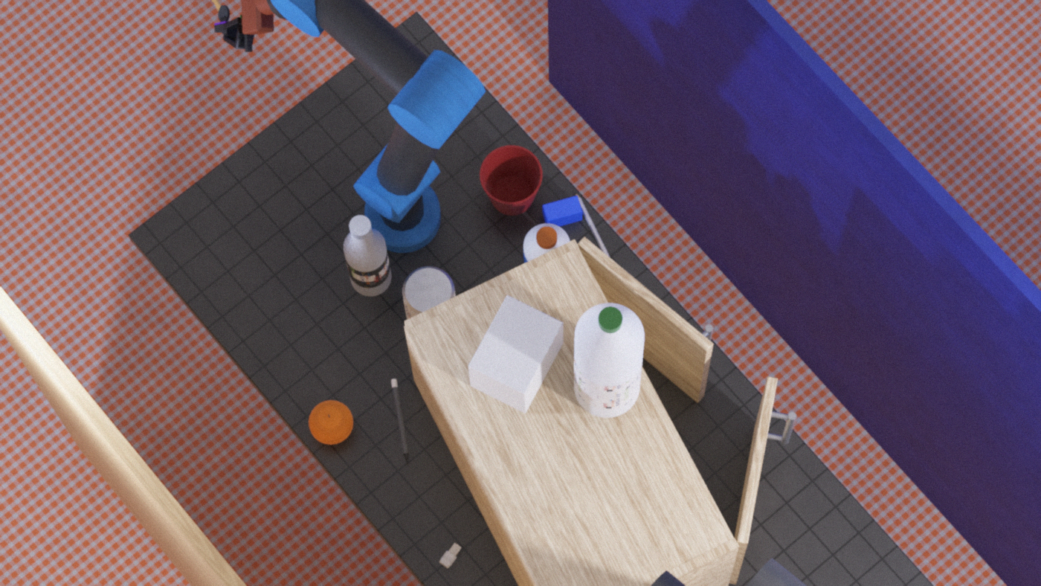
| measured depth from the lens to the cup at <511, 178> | 4.15 m |
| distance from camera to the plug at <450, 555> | 3.97 m |
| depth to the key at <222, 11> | 3.84 m |
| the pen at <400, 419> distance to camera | 4.04 m |
